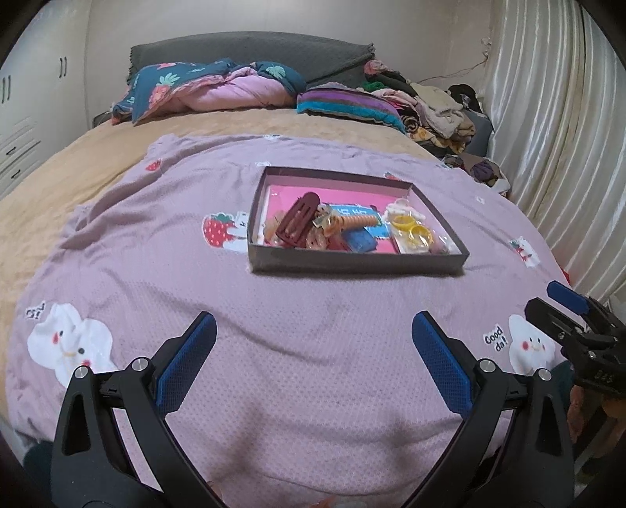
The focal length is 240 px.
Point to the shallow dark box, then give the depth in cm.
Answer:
(354,269), 28.2 cm

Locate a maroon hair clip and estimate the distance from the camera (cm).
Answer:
(296, 224), 29.2 cm

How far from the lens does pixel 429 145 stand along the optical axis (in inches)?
61.44

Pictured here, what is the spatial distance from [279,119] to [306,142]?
1.271 ft

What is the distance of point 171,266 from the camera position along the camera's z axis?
25.3cm

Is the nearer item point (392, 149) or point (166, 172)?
point (166, 172)

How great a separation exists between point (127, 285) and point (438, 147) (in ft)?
6.498

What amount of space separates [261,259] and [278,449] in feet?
0.637

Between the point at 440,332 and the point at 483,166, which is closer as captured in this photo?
the point at 440,332

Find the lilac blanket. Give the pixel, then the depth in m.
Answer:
[297,352], 0.204 m

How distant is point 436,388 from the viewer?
18.5 centimetres

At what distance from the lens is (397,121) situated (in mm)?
1172

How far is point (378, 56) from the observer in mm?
1626

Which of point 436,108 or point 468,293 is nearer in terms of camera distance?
point 468,293

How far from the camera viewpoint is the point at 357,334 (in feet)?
0.743

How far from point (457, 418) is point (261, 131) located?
34.38 inches

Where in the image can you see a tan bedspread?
[78, 164]

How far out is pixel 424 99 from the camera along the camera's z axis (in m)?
1.500

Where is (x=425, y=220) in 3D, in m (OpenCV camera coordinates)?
(0.210, -0.054, 0.410)

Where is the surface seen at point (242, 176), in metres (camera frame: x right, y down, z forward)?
(-0.135, -0.140, 0.437)

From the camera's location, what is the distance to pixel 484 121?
140.3 centimetres

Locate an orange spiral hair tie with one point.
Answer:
(352, 222)
